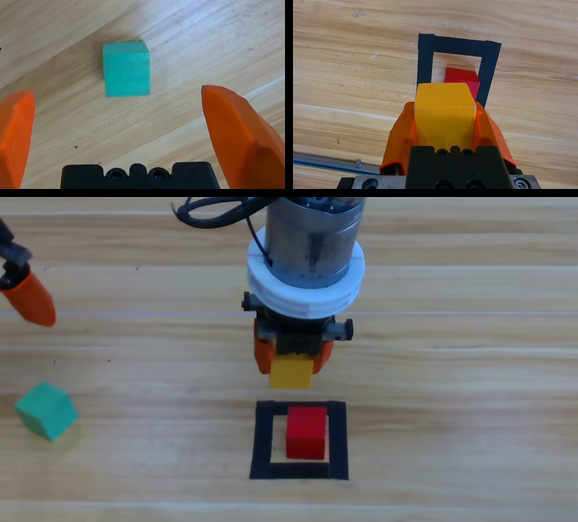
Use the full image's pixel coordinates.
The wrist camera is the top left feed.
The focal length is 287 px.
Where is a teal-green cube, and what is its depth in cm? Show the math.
Position in the image: (126, 68)
Edges: (103, 70), (149, 68)
Apparent size = sqrt((149 - 103)^2 + (70 - 68)^2) = 46 px
Actual size: about 4.0 cm
Distance from the camera = focal length * actual size / apparent size = 287 * 4.0 / 46 = 25.0 cm
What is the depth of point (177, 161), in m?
0.332
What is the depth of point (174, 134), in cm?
31.9
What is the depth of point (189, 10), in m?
0.270
